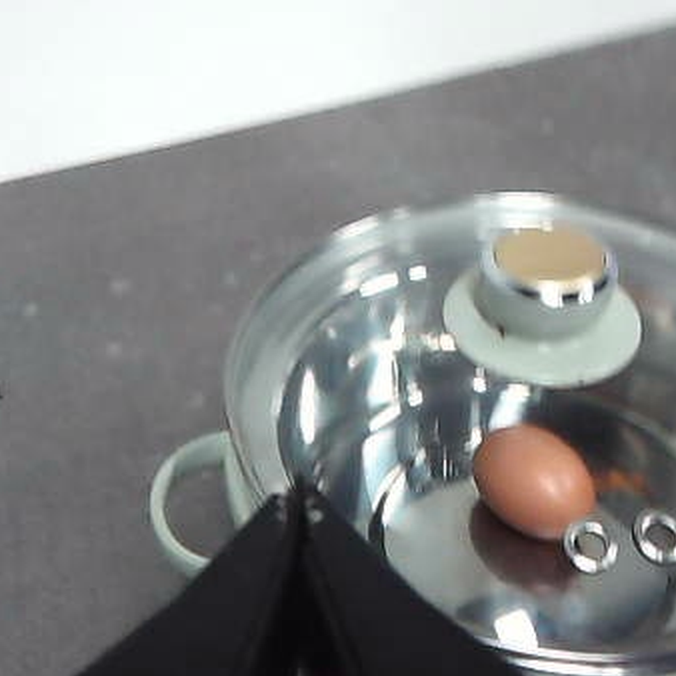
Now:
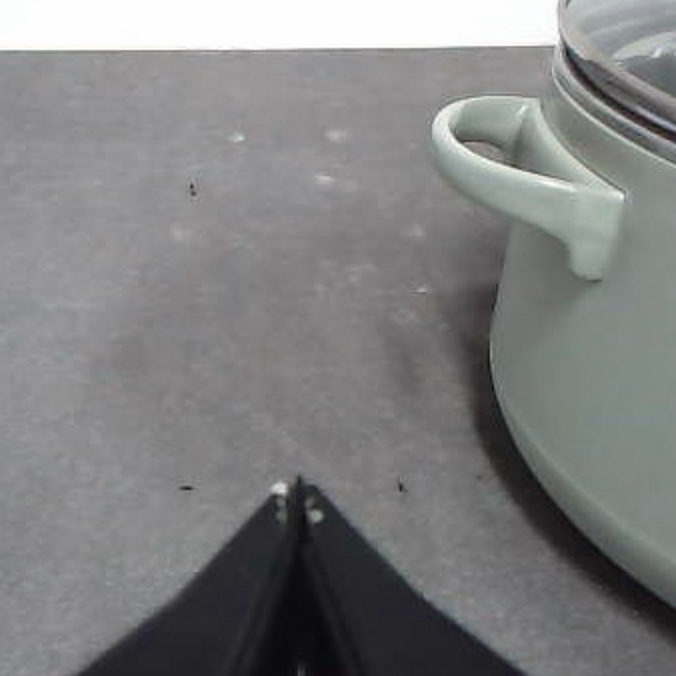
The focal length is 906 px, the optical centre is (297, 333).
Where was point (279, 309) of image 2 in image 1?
[89, 527]
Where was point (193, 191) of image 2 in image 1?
out of view
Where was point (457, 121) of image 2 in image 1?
[166, 485]
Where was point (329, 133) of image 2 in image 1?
[112, 284]
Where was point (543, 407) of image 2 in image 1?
hidden
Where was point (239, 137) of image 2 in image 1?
[32, 308]
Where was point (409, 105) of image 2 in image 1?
[180, 227]
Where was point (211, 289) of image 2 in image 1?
[29, 517]
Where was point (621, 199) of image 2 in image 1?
hidden
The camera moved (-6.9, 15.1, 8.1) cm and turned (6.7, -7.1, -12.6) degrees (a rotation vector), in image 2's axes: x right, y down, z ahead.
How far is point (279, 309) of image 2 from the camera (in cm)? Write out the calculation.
In image 1: (89, 527)
Lens distortion: small
Without the rotation = (89, 527) rotated by (-6.7, 7.1, 12.6) degrees = (151, 596)
Disparity in y = 596 - 309 = 287 px
Pixels from centre = 596 - 333 = 263 px
Depth = (focal length × move down - pixels from centre × move ahead) / disparity = (906 × 15.1 - 263 × 8.1) / 287 = (13680.6 - 2130.3) / 287 = 11550.3 / 287 = 40.2 cm
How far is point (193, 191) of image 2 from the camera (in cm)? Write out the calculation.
In image 1: out of view, so can't triangulate
Depth ≈ 50.7 cm
